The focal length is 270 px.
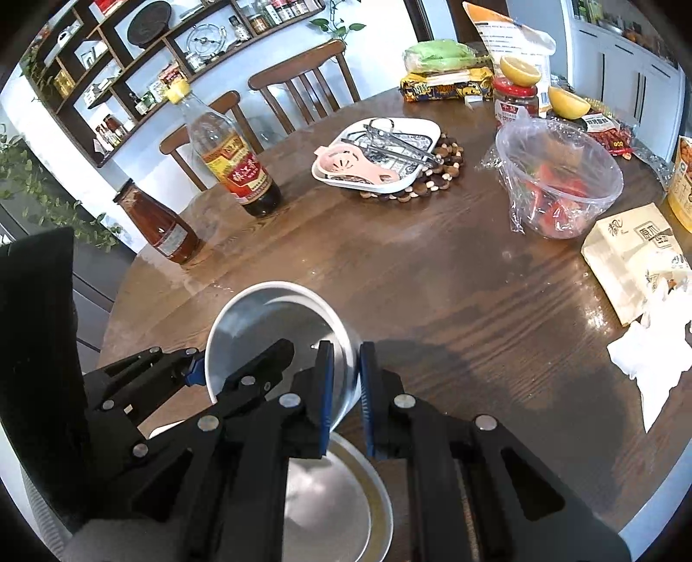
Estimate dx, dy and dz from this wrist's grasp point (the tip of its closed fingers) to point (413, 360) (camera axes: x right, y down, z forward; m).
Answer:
(0.053, 0.027, 0.079)

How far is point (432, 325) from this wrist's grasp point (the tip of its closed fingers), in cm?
11.3

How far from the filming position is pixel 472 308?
21.1 centimetres

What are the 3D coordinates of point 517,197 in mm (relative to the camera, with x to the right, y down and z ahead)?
(152, -77, 194)

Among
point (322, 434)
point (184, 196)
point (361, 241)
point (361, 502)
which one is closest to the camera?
point (322, 434)

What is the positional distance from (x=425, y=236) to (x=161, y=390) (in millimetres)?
262

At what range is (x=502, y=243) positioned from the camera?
22.9 centimetres

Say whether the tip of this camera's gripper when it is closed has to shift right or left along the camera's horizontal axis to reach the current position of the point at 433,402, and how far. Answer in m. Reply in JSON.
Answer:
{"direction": "right", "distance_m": 0.065}

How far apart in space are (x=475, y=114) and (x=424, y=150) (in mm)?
230

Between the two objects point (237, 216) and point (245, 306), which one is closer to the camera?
point (245, 306)

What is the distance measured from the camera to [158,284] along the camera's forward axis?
0.430 meters

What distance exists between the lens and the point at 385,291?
25.1 centimetres

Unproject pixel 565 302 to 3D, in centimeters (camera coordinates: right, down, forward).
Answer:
(19.4, 1.7, 17.7)

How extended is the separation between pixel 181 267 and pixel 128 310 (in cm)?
20.9

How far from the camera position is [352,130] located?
0.335 m

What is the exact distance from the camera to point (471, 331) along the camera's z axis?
20.2 cm

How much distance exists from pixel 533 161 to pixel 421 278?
0.524 feet

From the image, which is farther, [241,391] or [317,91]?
[317,91]

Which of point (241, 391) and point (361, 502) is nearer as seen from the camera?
point (241, 391)

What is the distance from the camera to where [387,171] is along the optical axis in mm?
282

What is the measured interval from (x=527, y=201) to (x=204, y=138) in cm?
36.4

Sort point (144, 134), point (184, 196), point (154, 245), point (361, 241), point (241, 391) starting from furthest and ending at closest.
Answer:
point (184, 196)
point (144, 134)
point (154, 245)
point (361, 241)
point (241, 391)

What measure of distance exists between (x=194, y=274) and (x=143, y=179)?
1.253 meters

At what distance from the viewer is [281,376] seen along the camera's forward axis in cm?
13.5

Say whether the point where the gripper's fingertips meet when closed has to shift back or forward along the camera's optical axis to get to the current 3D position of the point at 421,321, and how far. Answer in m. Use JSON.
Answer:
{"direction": "forward", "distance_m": 0.093}

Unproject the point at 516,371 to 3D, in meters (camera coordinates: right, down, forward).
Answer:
(0.133, 0.070, 0.170)

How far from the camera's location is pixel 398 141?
0.954 ft
